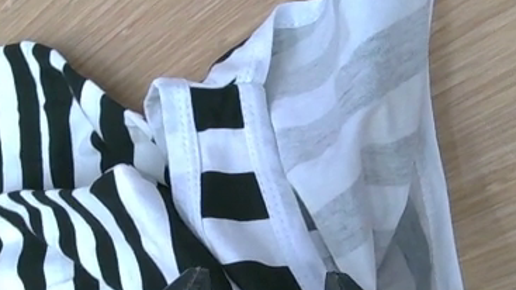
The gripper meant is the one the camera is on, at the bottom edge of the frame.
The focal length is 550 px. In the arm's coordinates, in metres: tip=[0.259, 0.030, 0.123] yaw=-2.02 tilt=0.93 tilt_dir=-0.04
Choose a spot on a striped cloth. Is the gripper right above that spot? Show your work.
Striped cloth: at (248, 158)
Where the gripper would land: (349, 258)
Error right in the image ≈ -0.043 m
Error up in the image ≈ 0.038 m
Image right, in the arm's axes = (cos(yaw), sin(yaw)) = (cos(-2.02), sin(-2.02)) = (-0.434, -0.901)
Image up, in the arm's axes = (-sin(yaw), cos(yaw)) = (0.901, -0.434)
Move = error right × image right + error up × image up = -0.043 × (-0.434, -0.901) + 0.038 × (0.901, -0.434) = (0.053, 0.022) m
New position = tip + move = (0.259, 0.030) + (0.053, 0.022) = (0.312, 0.052) m
Length of the move = √(0.053² + 0.022²) = 0.057 m
Lined up (within 0.02 m)? 0.057 ≥ 0.02, so no
